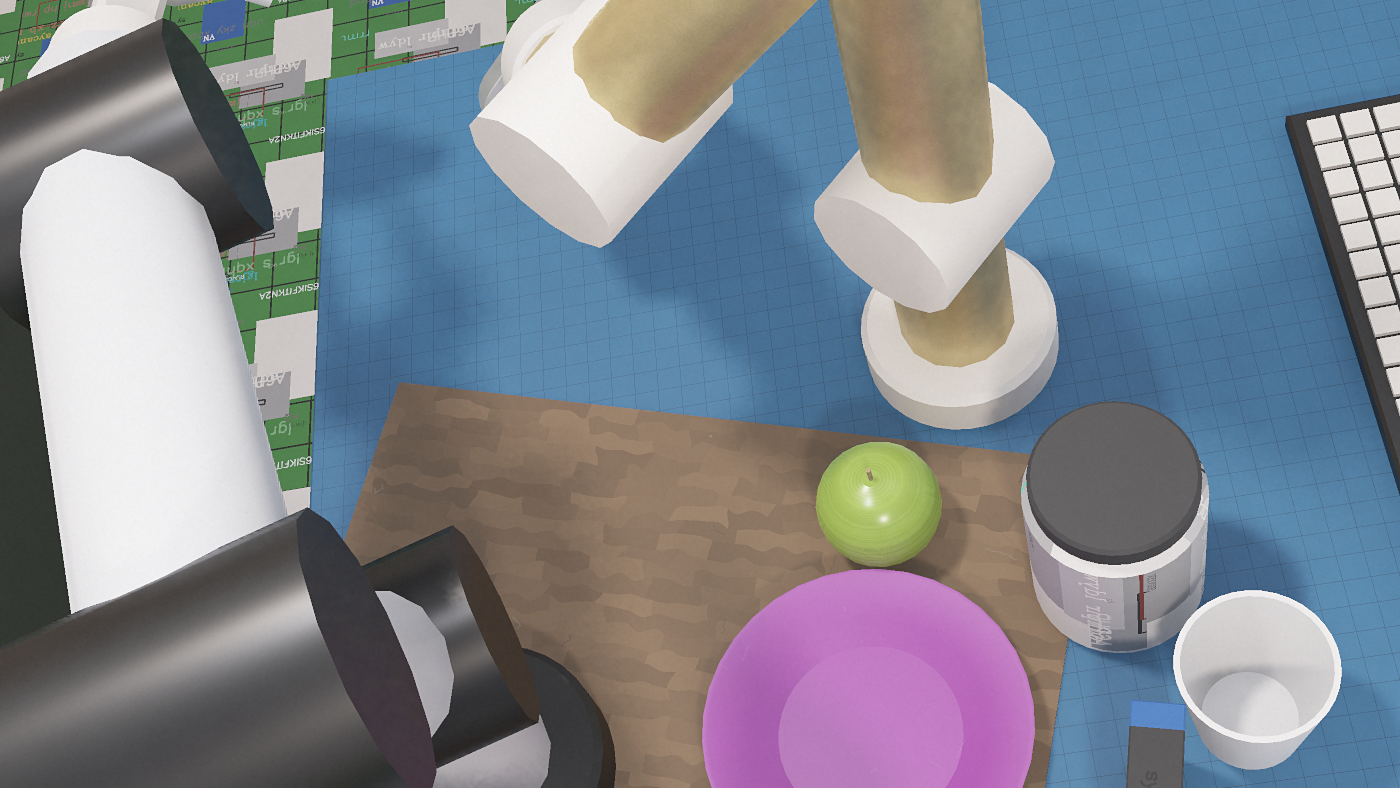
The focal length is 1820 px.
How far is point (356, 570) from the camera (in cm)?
61.8
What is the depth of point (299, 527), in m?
0.567
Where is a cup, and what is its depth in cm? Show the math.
Position in the image: (1256, 676)
Endpoints: (1224, 595), (1295, 749)
Size in pixels = √((1295 − 1224)² + (749 − 595)²) = 170 px
Actual size ≈ 7.9 cm
Depth = focal length × actual size / size in pixels = 1820 × 7.9 / 170 = 84.6 cm
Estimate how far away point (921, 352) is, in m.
1.020
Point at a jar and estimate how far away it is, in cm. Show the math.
Position in the image: (1116, 526)
Endpoints: (1025, 527), (1207, 527)
Size in pixels = 1207 − 1025 = 182 px
Actual size ≈ 8.5 cm
Depth = focal length × actual size / size in pixels = 1820 × 8.5 / 182 = 85.0 cm
